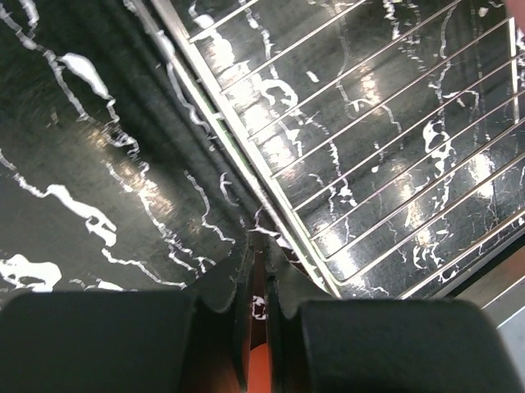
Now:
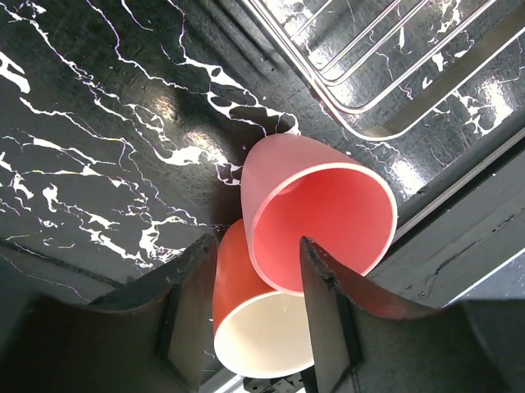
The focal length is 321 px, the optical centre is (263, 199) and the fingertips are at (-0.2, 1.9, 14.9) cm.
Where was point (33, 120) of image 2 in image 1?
[106, 268]
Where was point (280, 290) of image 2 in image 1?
out of view
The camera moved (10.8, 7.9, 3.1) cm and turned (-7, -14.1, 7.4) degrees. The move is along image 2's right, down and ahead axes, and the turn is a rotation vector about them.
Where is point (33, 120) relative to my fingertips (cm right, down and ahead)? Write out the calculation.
In image 1: (106, 268)
Lens distortion: small
Without the rotation = (106, 268) rotated by (7, 14.1, -7.4) degrees = (203, 237)
Parallax in x = 203 - 33 = 170 px
Pixels from centre = 203 - 263 = -60 px
Depth = (focal length × move right - pixels from centre × move ahead) / parallax = (321 × 10.8 - (-60) × 3.1) / 170 = (3466.8 - (-186)) / 170 = 3652.8 / 170 = 21.5 cm
Right of the camera ≈ -15.7 cm
Down from the camera ≈ -5.4 cm
Offset = (right, down, depth) - fingertips = (-15.7, -5.4, 21.5) - (-0.2, 1.9, 14.9) = (-15.5, -7.3, 6.6) cm
Between the fingers? no
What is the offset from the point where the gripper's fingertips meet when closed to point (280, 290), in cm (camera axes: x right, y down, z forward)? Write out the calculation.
In image 1: out of view, so can't triangulate
Depth ≈ 17.1 cm
Right of the camera = (x - centre x) × depth / focal length = (280 - 263) × 17.1 / 321 = 0.9 cm
Down from the camera = (y - centre y) × depth / focal length = (290 - 199) × 17.1 / 321 = 4.8 cm
Offset = (right, down, depth) - fingertips = (0.9, 4.8, 17.1) - (-0.2, 1.9, 14.9) = (1.1, 2.9, 2.2) cm
Between the fingers? no
